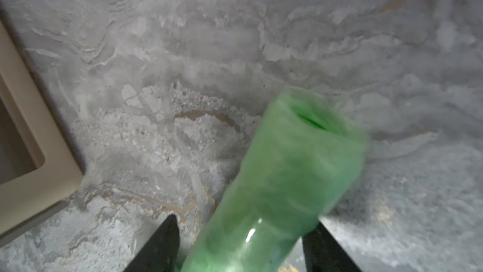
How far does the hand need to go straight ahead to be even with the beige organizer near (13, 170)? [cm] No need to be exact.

The remaining forward travel before the fingers are even with the beige organizer near (13, 170) is 3cm.

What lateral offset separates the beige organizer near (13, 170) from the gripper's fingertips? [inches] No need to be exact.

Taken left-right from the claw, the beige organizer near (13, 170) is located 5in left.

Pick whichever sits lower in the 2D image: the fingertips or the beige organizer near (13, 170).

The fingertips are lower in the 2D image.

